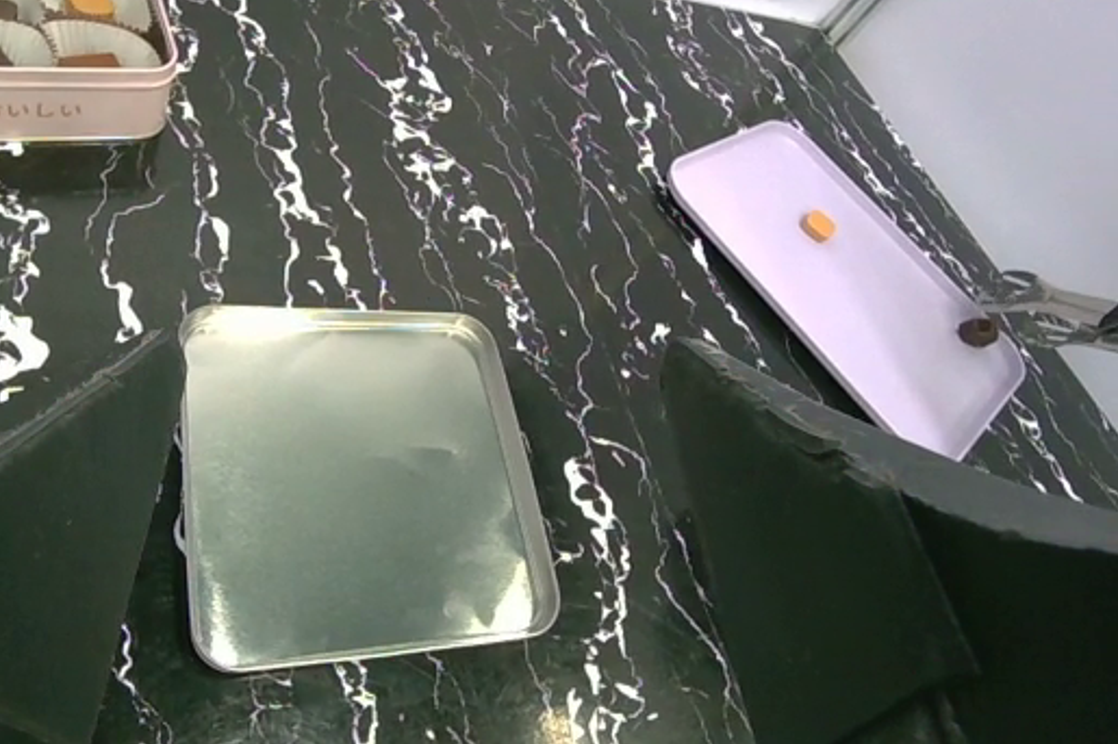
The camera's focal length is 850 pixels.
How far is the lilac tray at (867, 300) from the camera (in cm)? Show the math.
Actual size ~ 31.0 cm
Opposite edges: (710, 146), (986, 425)
Size in pixels = sqrt((986 - 710)**2 + (425 - 146)**2) = 392 px
Distance from the camera = focal length * actual size / size in pixels = 850 * 31.0 / 392 = 67.2 cm
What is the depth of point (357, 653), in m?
0.39
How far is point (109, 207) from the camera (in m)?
0.48
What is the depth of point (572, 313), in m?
0.57
